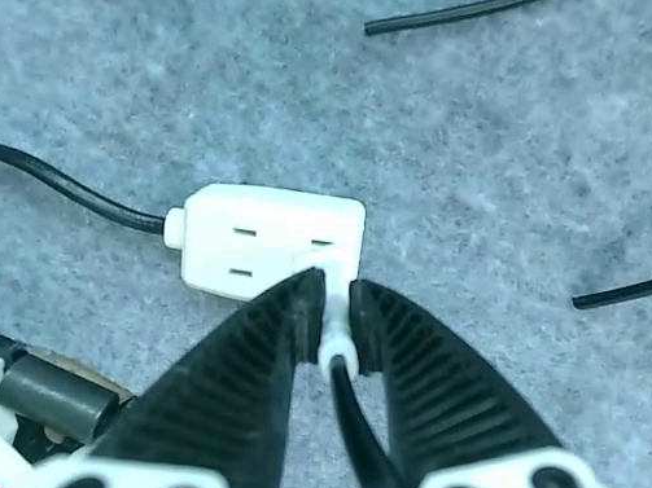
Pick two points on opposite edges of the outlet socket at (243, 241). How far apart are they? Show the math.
True size ≈ 5.6 cm
Endpoints: (163, 234), (359, 253)
Size in pixels = √((359 − 163)² + (253 − 234)²) = 197 px
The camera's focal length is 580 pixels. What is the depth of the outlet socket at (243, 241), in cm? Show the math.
Depth = focal length × true size / size in pixels = 580 × 5.6 / 197 = 16.5 cm
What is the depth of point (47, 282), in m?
0.19
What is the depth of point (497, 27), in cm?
15.6
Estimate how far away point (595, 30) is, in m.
0.15
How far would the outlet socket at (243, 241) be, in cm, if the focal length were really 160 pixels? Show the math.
Depth = focal length × true size / size in pixels = 160 × 5.6 / 197 = 4.5 cm
